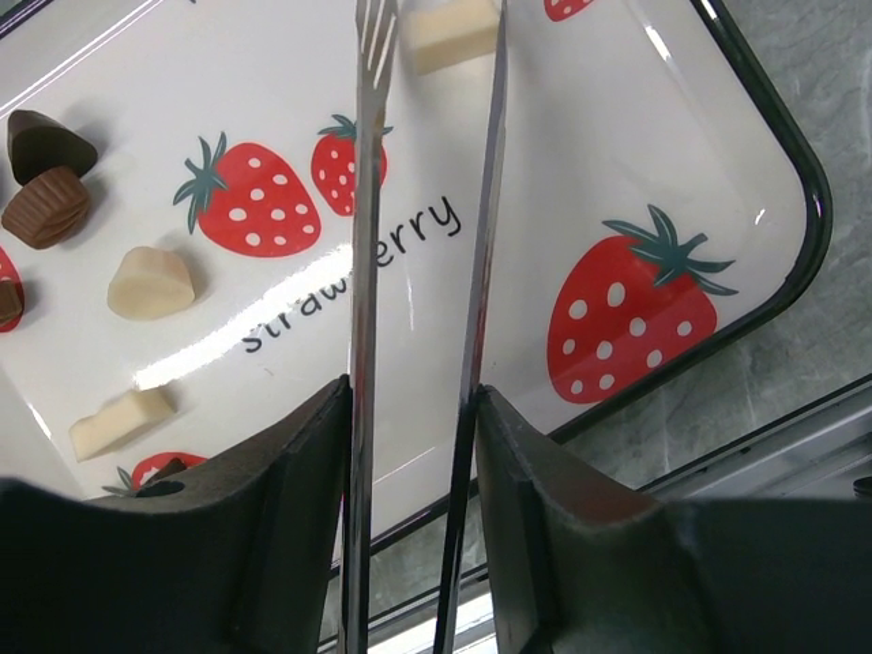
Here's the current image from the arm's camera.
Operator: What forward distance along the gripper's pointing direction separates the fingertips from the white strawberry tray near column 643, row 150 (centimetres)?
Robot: 11.3 centimetres
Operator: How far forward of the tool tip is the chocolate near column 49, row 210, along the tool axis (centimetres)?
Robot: 8.9 centimetres
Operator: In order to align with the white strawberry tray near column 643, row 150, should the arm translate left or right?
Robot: Right
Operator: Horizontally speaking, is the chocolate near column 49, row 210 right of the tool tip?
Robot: No
